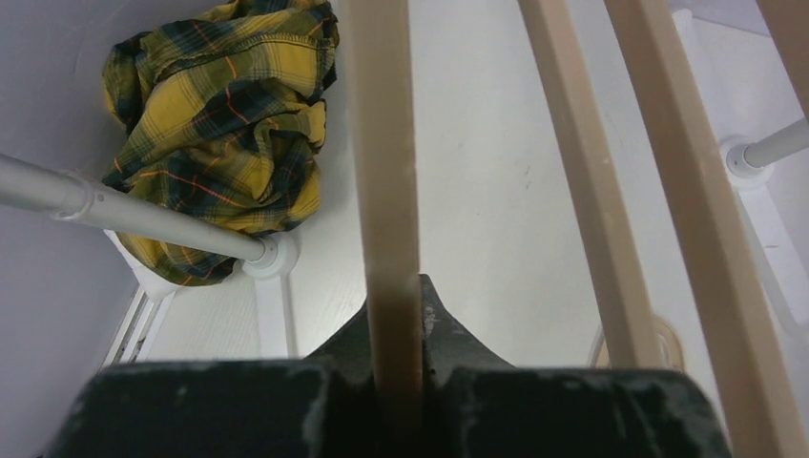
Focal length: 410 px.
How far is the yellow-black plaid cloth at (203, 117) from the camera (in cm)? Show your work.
True span ≈ 19.7 cm
Edges: (116, 117), (324, 117)
Span in the image = 324 - 116 = 208 px
Depth = focal length · true span / span in the image = 410 · 19.7 / 208 = 38.8 cm
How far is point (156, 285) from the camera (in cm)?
42.6
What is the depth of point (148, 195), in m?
0.35
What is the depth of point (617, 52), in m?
0.47
